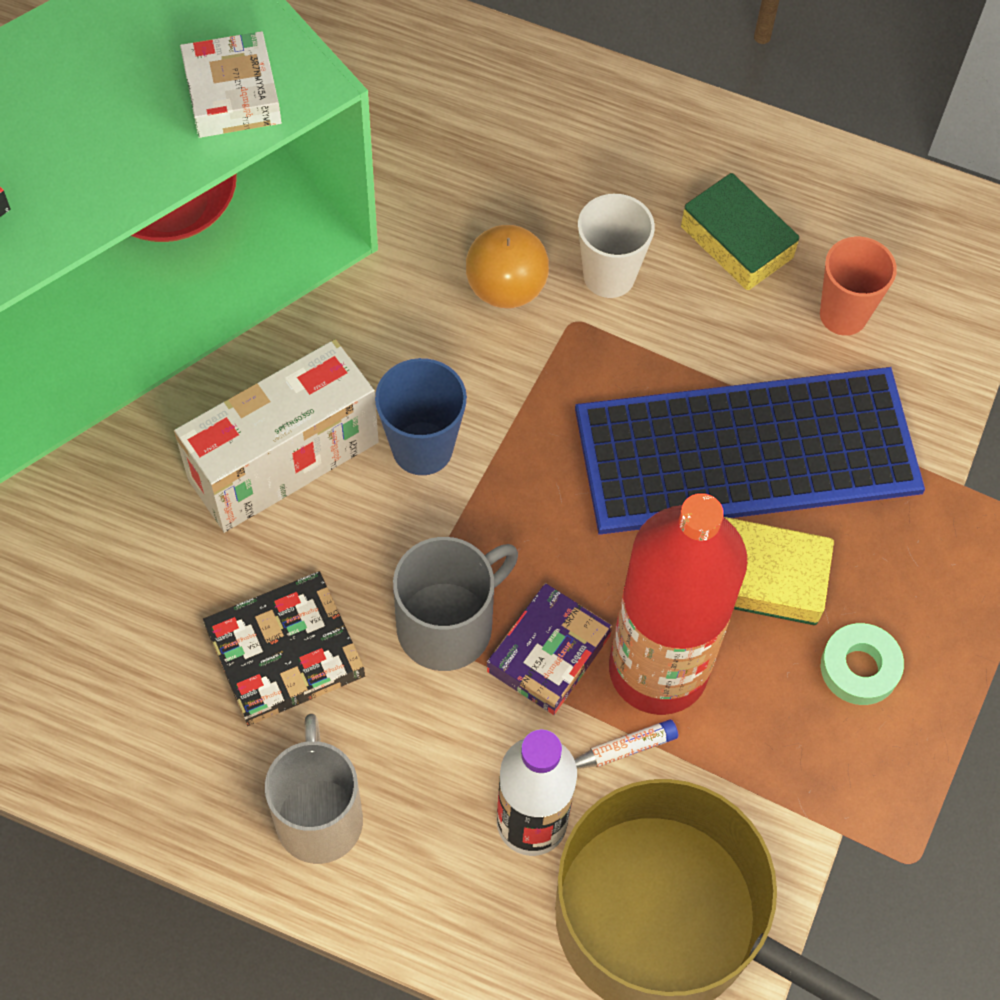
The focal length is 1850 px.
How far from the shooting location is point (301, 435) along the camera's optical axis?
159.6 cm

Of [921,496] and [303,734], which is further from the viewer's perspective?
[921,496]

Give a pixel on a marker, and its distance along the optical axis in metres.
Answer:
(628,745), 1.558 metres

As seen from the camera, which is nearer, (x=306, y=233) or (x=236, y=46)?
(x=236, y=46)

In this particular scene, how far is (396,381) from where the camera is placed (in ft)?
5.380

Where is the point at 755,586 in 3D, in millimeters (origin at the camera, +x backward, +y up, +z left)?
(-1607, -75, -223)

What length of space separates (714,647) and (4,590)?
0.627 metres

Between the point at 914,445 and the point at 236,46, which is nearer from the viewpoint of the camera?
the point at 236,46

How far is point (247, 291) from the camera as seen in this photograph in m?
1.760

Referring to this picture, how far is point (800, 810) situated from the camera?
155.5cm

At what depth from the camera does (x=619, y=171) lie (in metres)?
1.840

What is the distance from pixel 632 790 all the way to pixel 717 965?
16.2cm

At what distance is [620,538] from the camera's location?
5.452ft

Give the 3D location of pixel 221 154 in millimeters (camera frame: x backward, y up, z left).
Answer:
(-1542, 289, 233)

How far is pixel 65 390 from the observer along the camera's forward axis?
5.603 feet

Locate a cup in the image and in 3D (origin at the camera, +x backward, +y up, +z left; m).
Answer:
(613, 235), at (-1.768, 0.253, -0.109)

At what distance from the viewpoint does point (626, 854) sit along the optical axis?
5.023ft

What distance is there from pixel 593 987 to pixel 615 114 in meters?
0.877

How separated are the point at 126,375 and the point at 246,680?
1.097 feet
